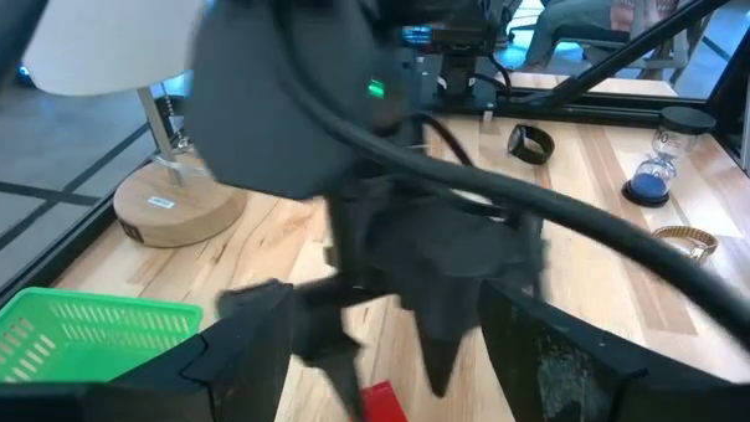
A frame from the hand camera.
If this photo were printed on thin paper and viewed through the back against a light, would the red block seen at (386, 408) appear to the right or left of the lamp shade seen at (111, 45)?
left
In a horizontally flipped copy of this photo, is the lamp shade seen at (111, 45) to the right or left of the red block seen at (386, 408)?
right
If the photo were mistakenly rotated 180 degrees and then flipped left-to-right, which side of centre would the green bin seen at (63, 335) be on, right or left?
left
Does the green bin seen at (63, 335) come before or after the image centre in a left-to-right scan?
before
